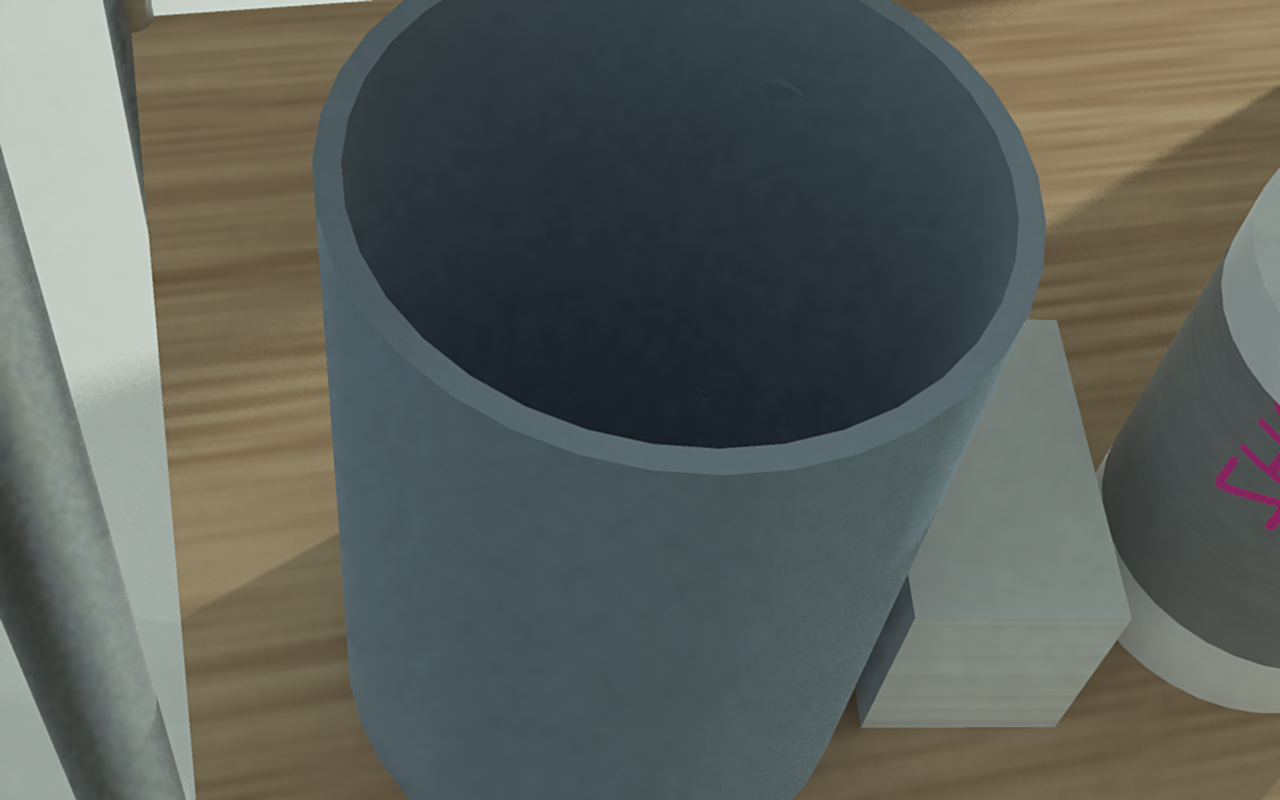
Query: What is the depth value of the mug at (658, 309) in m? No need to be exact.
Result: 0.26 m
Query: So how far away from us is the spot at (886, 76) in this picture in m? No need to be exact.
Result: 0.20 m
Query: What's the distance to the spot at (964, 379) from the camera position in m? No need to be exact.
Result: 0.17 m
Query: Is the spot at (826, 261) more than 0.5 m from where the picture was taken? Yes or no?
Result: No
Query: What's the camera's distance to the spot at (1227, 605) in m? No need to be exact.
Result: 0.25 m
